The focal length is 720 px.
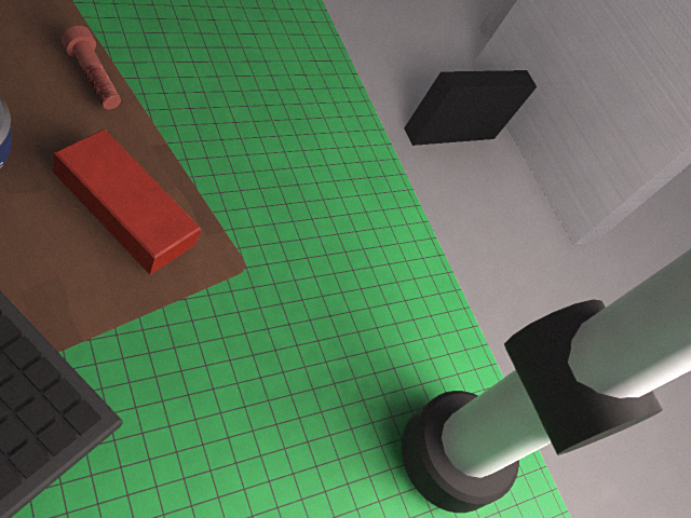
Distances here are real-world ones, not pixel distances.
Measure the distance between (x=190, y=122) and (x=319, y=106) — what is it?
0.428 feet

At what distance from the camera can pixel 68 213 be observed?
21.02 inches

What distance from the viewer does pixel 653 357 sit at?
351mm

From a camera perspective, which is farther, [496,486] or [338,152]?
[338,152]

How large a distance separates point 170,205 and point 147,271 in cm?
5.2

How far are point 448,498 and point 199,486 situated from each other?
6.70 inches

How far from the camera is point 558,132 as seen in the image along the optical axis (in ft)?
6.120

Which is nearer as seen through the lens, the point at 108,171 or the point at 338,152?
the point at 108,171

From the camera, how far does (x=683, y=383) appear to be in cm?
176.8

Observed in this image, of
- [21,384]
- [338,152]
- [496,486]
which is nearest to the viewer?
[21,384]

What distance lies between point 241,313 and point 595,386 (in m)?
0.267

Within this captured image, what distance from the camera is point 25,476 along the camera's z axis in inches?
16.46

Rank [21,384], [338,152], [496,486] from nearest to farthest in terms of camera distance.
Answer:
[21,384], [496,486], [338,152]

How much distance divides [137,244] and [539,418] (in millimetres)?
298

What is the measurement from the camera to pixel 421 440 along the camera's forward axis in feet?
1.661

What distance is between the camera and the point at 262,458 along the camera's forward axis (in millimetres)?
493

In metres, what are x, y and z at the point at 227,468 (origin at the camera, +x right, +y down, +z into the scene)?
(-0.079, 0.140, 0.480)

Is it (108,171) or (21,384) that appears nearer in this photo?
(21,384)

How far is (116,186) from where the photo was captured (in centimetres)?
53.0

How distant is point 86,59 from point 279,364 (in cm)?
29.6

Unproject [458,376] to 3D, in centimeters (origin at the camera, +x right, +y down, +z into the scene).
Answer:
(9.2, 9.5, 58.7)

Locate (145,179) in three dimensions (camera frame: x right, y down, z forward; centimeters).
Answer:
(-15.0, -6.0, 54.2)

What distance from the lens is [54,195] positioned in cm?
53.7
